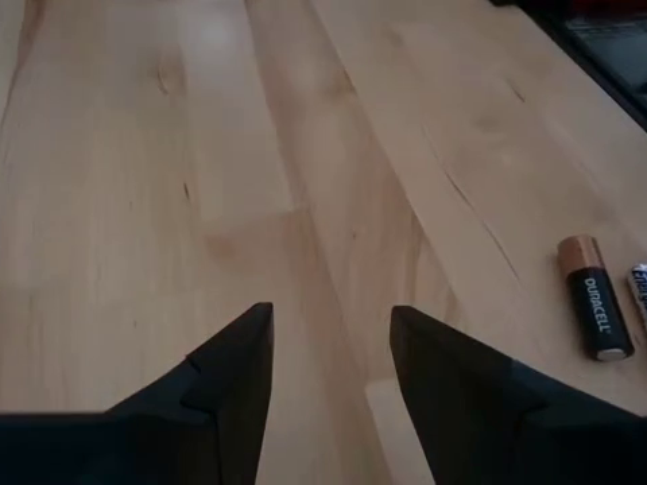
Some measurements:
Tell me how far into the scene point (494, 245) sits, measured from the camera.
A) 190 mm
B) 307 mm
A
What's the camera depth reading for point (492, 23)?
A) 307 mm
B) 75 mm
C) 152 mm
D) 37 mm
A
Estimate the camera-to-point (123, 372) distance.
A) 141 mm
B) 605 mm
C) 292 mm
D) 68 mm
A
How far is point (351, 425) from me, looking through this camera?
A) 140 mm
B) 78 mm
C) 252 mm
A
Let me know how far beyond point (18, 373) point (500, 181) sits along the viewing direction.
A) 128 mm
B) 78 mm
B
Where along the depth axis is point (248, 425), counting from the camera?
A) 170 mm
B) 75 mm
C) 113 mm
B
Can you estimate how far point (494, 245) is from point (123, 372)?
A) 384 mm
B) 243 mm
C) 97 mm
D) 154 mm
D
